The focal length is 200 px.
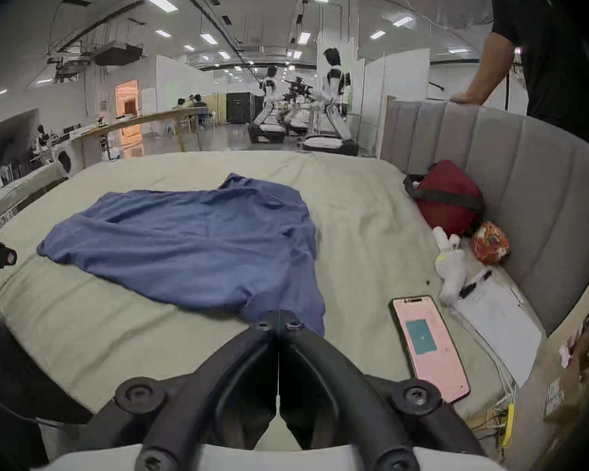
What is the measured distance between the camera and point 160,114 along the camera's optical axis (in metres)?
1.390

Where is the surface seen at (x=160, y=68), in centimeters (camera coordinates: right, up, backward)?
(-434.7, 553.5, -405.4)

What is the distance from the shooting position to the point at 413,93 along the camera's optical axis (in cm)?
184.9

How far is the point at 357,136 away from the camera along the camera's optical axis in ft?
11.835

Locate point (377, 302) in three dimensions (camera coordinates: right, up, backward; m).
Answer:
(0.117, -0.093, -0.259)

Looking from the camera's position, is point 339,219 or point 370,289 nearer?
point 370,289

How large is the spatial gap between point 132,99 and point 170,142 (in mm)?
3122

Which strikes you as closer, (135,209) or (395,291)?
(395,291)

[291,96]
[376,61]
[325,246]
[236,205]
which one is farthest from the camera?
[291,96]

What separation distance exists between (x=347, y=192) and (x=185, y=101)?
6.990 meters

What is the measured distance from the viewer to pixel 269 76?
2.895 meters

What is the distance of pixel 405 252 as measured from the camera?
13.93 inches

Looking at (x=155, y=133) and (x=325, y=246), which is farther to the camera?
(x=155, y=133)

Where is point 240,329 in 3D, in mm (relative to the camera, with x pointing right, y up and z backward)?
(-61, -109, -212)

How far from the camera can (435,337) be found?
0.199 metres

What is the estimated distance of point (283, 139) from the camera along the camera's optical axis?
12.176ft

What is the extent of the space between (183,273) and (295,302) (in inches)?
6.65

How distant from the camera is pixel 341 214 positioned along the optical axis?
45.5 cm

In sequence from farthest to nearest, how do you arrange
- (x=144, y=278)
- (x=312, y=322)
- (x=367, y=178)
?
(x=367, y=178), (x=144, y=278), (x=312, y=322)

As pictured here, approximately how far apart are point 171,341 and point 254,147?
366.2 centimetres

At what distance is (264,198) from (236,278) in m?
0.218

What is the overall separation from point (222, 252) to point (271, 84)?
12.473ft

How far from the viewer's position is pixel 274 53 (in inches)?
221.59
